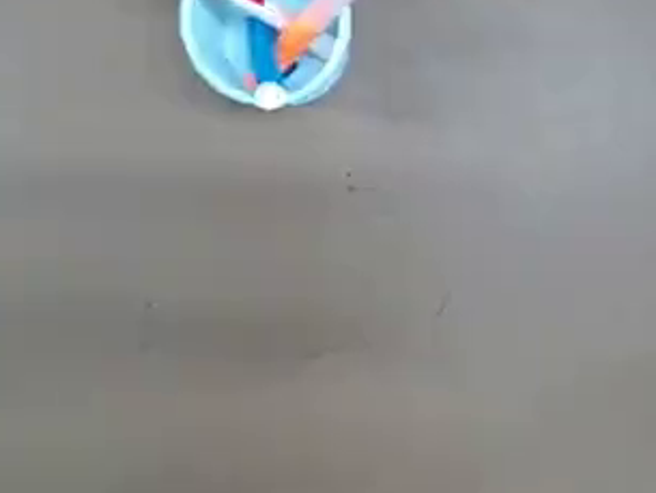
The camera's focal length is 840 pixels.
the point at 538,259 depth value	546 mm
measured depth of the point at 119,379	583 mm
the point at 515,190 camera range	542 mm
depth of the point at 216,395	578 mm
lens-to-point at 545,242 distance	544 mm
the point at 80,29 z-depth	558 mm
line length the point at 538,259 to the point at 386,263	102 mm
